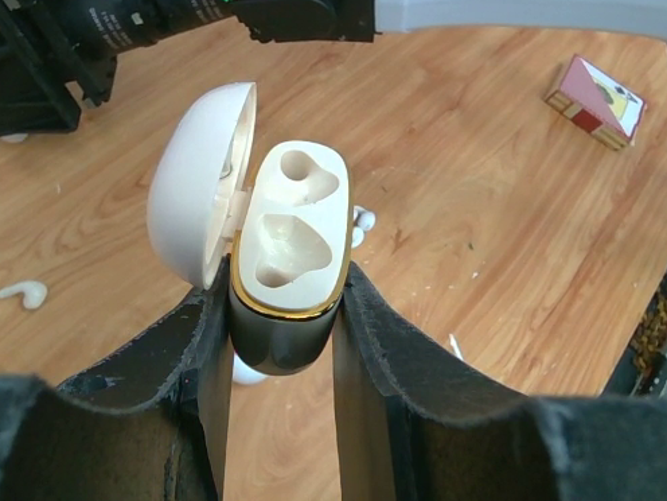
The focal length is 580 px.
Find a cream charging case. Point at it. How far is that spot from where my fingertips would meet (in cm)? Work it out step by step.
Where the fingertips would meet: pixel (286, 269), depth ≈ 14.9 cm
Cream charging case: pixel (275, 221), depth ≈ 11.7 cm
Forward = object depth − fingertip depth = 11.7 − 14.9 = -3.2 cm
Right of the fingertips ≈ -0.2 cm
Down from the fingertips ≈ -1.3 cm
Total distance = √(forward² + right² + down²) = √((-3.2)² + (-0.2)² + (-1.3)²) = 3.5 cm
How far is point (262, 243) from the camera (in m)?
0.114
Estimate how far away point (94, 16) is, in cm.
33.9
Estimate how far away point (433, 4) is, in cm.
30.8
